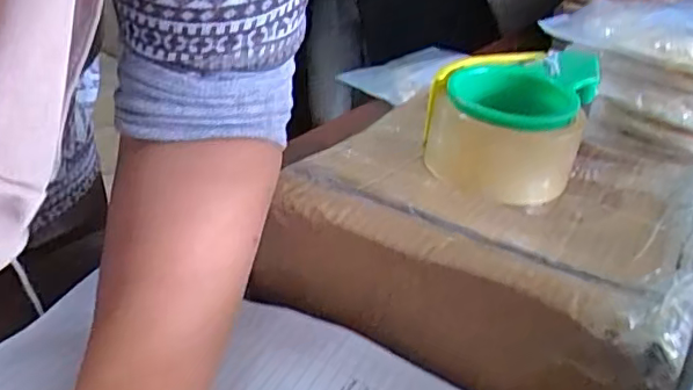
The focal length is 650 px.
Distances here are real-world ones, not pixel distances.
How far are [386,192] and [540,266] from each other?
4.07 inches

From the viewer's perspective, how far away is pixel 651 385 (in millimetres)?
285

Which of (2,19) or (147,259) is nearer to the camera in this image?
(2,19)

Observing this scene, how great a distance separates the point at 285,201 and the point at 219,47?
106 millimetres

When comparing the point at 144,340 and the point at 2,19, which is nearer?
the point at 2,19

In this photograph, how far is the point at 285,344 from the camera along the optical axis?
340 millimetres

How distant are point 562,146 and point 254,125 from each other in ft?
0.612

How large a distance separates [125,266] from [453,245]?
0.160 meters

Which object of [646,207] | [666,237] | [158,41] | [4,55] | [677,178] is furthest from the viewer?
[677,178]

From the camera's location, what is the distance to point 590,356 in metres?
0.299

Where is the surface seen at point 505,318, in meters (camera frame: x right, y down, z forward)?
(0.077, 0.059, 0.312)

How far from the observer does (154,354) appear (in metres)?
0.260

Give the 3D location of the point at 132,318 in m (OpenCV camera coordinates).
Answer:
(-0.089, 0.051, 0.270)

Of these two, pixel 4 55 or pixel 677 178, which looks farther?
pixel 677 178

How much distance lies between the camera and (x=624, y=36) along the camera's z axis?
602 mm

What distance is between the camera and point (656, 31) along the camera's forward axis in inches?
22.82

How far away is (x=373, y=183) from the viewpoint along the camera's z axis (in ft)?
1.292

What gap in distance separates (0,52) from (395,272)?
0.210 meters

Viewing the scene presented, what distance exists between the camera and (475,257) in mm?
326

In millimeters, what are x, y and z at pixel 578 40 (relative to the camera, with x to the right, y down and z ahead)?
(221, -147, 615)

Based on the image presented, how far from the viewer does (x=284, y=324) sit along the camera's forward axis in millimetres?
351

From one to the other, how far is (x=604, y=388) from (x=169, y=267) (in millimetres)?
205

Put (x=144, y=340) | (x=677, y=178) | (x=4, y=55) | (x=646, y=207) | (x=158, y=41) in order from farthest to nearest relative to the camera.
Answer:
(x=677, y=178) > (x=646, y=207) > (x=158, y=41) > (x=144, y=340) > (x=4, y=55)
